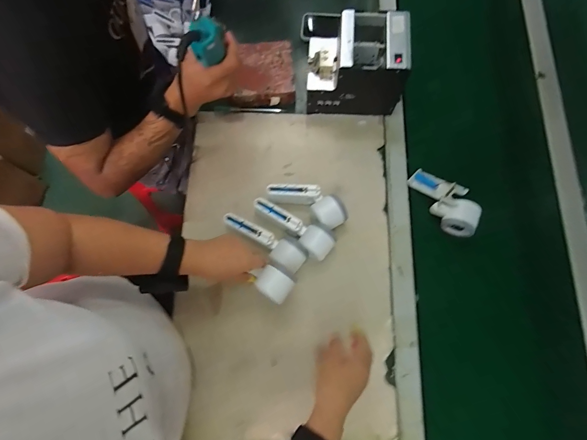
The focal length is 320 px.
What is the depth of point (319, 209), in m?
0.606
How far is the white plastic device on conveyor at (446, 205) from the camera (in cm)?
62.2
